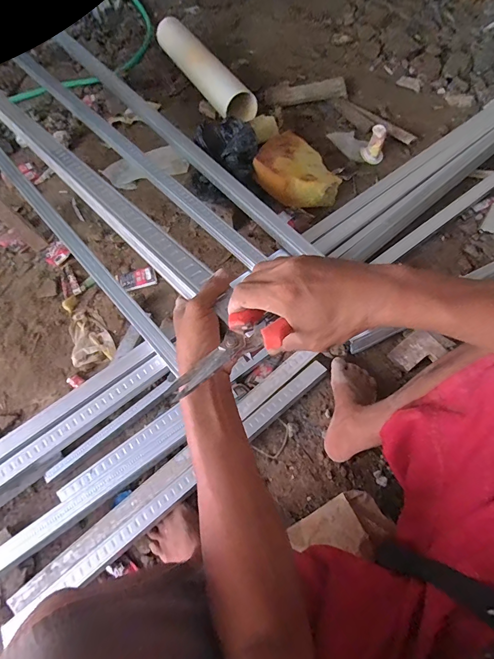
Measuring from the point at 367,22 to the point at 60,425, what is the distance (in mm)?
1702

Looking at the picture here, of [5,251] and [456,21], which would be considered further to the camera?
[456,21]

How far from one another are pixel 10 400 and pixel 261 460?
57.5 centimetres

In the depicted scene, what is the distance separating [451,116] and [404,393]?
42.74 inches

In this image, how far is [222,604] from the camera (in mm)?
267

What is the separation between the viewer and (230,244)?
2.611 ft

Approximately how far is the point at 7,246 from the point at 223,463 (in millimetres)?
1050

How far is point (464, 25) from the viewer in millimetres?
1309

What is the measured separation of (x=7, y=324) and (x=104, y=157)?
0.673 metres

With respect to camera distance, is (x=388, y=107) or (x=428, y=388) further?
(x=388, y=107)

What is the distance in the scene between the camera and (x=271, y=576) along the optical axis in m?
0.278

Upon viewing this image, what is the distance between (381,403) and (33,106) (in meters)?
1.566

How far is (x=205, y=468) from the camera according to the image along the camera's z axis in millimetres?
310

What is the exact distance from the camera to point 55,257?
995 millimetres

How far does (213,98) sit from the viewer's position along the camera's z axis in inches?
44.77

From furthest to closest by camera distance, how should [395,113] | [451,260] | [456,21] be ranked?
1. [456,21]
2. [395,113]
3. [451,260]

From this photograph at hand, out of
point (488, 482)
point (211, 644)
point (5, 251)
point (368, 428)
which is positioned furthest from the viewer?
point (5, 251)

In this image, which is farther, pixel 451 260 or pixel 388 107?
pixel 388 107

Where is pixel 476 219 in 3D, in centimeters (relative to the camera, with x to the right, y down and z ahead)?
(60.0, -28.7, 91.0)

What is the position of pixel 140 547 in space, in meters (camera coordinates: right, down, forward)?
(-0.194, 0.397, 0.635)

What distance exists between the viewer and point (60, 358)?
82.9cm

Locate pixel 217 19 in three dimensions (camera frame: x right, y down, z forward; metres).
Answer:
(-0.122, -1.274, 1.431)

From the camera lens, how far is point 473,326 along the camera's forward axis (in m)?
0.255
